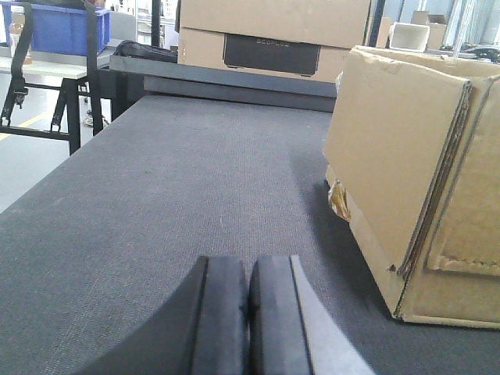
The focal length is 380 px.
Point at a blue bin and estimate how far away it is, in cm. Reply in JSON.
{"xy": [58, 26], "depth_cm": 131.4}
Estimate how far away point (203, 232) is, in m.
0.414
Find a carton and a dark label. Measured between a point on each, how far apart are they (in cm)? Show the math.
Carton: at (391, 141), depth ≈ 34.6 cm
Dark label: at (271, 55), depth ≈ 96.6 cm
Offset across the image ≈ 26.7 cm
Depth offset = 96.6 - 34.6 = 62.0 cm
Total distance = √(offset across the image² + depth offset²) = √(26.7² + 62.0²) = 67.5 cm
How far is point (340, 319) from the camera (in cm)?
31.2
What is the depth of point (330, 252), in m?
0.403
